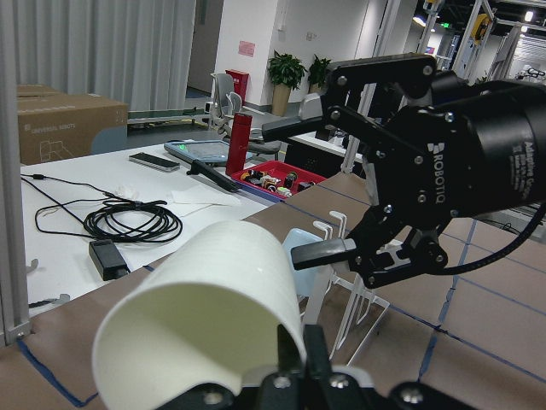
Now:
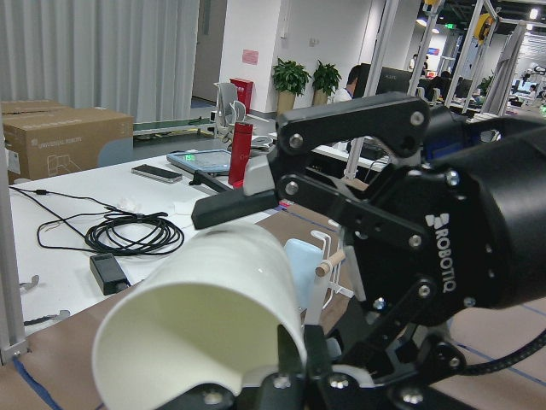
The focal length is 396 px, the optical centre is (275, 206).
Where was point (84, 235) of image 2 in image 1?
[83, 221]
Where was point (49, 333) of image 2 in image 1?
[52, 316]
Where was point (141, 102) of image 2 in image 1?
[135, 91]
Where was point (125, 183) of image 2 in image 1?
[123, 170]
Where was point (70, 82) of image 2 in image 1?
[64, 67]
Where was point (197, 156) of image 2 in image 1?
[194, 146]
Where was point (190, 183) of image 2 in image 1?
[188, 172]
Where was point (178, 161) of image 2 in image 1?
[176, 150]
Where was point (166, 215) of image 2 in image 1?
[165, 203]
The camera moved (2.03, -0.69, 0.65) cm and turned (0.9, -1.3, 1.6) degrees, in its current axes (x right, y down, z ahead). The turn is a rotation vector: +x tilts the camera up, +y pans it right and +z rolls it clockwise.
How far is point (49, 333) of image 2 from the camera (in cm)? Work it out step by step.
Match in image 1: (52, 316)
Lens distortion: small
Without the rotation = (52, 316) rotated by (-0.9, 1.3, -1.6) degrees = (66, 327)
Parallax in x = 66 - 49 = 17 px
Pixels from centre = 66 - 275 = -209 px
Depth = (focal length · move right - pixels from centre · move ahead) / parallax = (396 · 2.03 - (-209) · 0.65) / 17 = (803.88 - (-135.85)) / 17 = 939.73 / 17 = 55.3 cm
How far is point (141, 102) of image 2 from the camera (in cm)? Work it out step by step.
Match in image 1: (135, 91)
Lens distortion: small
Without the rotation = (135, 91) rotated by (-0.9, 1.3, -1.6) degrees = (143, 102)
Parallax in x = 143 - 141 = 2 px, too small to triangulate
Estimated depth ≈ 415.2 cm
